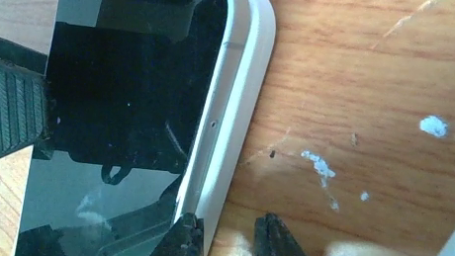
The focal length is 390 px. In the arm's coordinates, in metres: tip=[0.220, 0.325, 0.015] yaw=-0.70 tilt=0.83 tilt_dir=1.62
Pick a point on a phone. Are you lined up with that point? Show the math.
Phone: at (128, 89)
Where the gripper would land, going straight down: (248, 223)
Offset right in the picture ≈ -0.023 m
Offset up in the picture ≈ 0.035 m
Picture right, in the arm's axes = (cos(yaw), sin(yaw)) = (cos(-0.70), sin(-0.70)) = (0.765, -0.644)
Picture up, in the arm's axes = (-sin(yaw), cos(yaw)) = (0.644, 0.765)
Move = offset right · picture right + offset up · picture up = -0.023 · (0.765, -0.644) + 0.035 · (0.644, 0.765) = (0.005, 0.042) m
New position = tip + move = (0.220, 0.325) + (0.005, 0.042) = (0.225, 0.367) m
Length of the move = √(0.005² + 0.042²) = 0.042 m
Lined up (within 0.02 m)? 0.042 ≥ 0.02, so no
